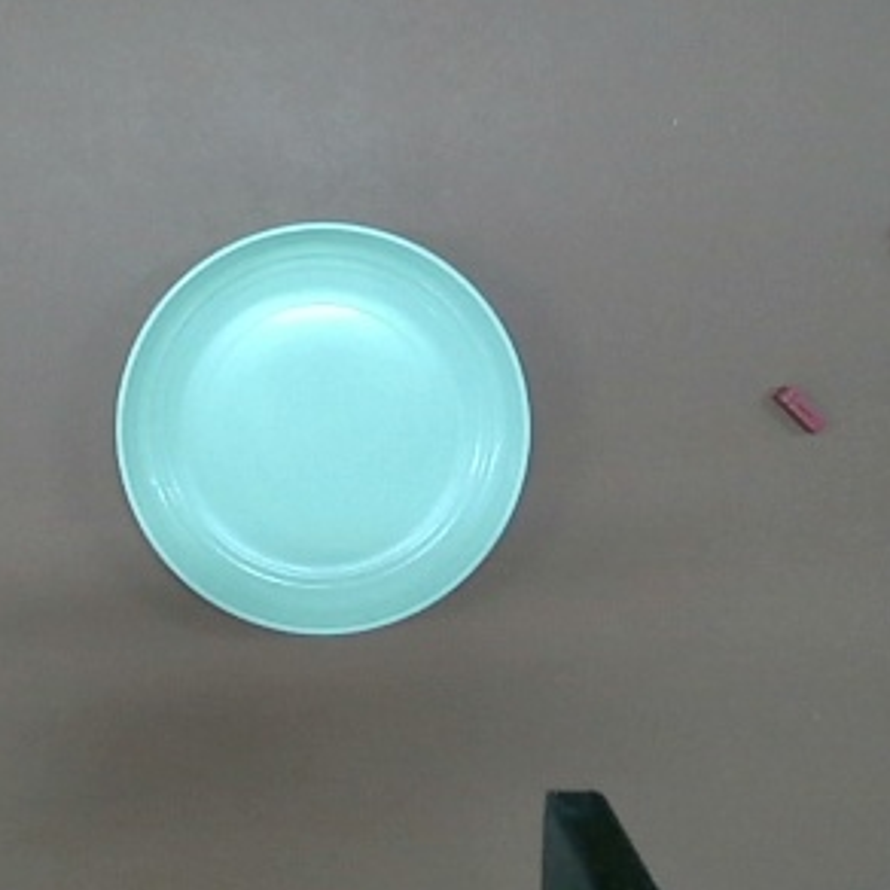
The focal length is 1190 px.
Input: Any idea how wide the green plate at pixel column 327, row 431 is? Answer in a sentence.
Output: For the green plate at pixel column 327, row 431, the width is 0.197 m.
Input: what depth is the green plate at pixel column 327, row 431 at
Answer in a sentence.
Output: From where the picture was taken, the green plate at pixel column 327, row 431 is about 0.584 m away.
